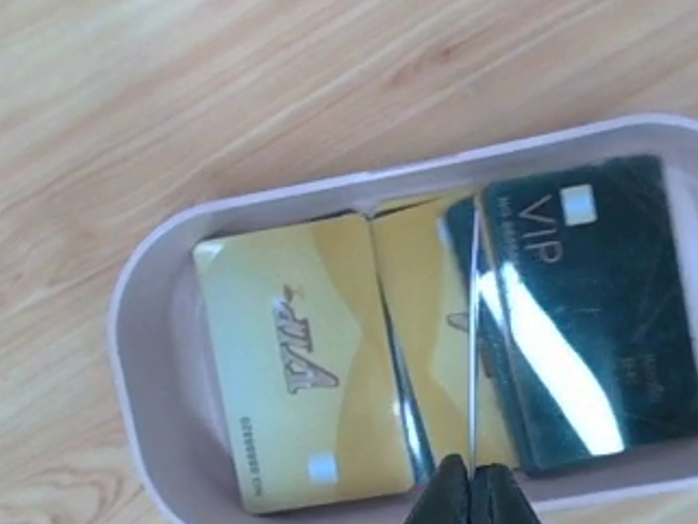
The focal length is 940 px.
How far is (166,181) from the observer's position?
1.044 feet

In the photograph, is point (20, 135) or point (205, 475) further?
point (20, 135)

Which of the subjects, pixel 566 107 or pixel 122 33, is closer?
pixel 566 107

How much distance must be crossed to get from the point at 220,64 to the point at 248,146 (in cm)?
2.8

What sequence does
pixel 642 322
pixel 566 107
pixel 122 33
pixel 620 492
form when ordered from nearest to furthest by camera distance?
pixel 620 492, pixel 642 322, pixel 566 107, pixel 122 33

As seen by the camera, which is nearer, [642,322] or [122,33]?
[642,322]

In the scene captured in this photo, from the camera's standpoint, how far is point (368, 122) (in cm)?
30.5

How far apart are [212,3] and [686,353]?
0.185 meters

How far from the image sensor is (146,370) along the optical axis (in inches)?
11.71

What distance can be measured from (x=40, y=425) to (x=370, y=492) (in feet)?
0.384

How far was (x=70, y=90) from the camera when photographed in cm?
32.6

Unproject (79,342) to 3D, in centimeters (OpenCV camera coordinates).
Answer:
(-8.8, 2.7, 32.4)

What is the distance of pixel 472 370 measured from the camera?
28.0cm

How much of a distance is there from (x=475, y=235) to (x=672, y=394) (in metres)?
0.075

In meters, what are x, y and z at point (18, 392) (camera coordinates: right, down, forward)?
(-0.109, 0.044, 0.329)

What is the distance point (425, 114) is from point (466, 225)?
43 millimetres

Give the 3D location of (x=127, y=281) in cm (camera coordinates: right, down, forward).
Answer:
(-6.3, 0.6, 28.4)

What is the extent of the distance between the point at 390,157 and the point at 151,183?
0.079 m

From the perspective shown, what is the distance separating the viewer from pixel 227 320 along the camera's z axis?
0.298 m

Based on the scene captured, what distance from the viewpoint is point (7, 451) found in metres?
0.329

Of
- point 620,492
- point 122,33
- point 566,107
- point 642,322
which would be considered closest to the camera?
point 620,492

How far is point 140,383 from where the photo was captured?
0.954 feet

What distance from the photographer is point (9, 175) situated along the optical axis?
1.082 ft
